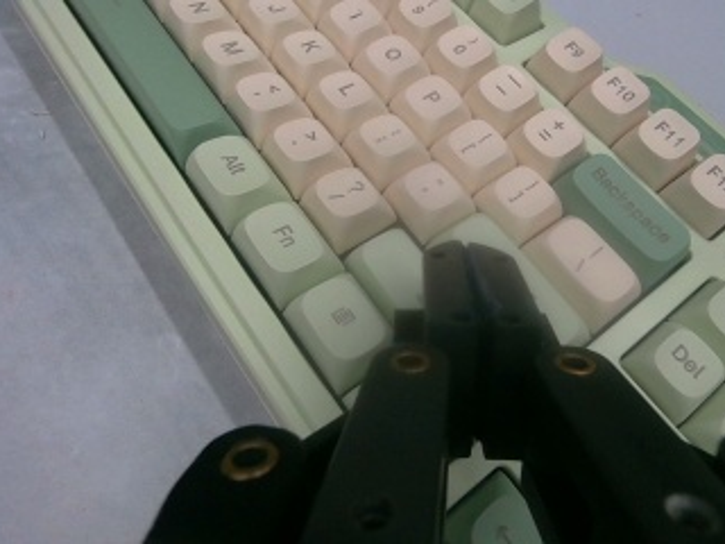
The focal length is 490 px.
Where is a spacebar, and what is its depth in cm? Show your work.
Pixel: (164, 85)
Opposite edges: (125, 86), (177, 50)
Size in pixels = √((177 - 125)² + (86 - 50)²) = 63 px
True size ≈ 1.7 cm
Distance = focal length × true size / size in pixels = 490 × 1.7 / 63 = 13.2 cm
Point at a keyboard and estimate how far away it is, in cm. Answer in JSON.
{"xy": [334, 132], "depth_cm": 13.1}
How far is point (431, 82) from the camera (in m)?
0.138
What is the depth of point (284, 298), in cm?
10.9
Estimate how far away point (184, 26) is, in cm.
13.6
